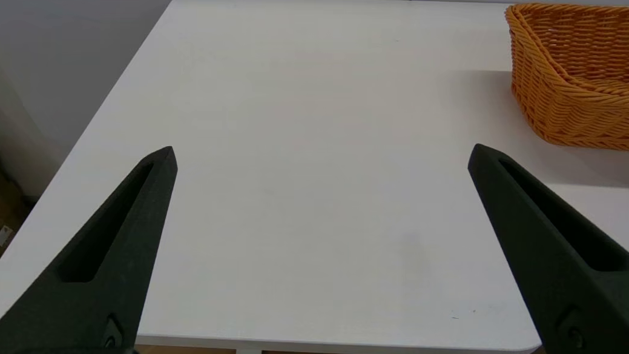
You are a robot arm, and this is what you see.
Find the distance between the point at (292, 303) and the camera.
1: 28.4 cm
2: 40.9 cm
1: 28.4 cm
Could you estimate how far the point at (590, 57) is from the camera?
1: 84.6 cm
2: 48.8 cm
2: 48.8 cm
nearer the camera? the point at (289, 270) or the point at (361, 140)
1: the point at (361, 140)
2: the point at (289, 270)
2: the point at (289, 270)
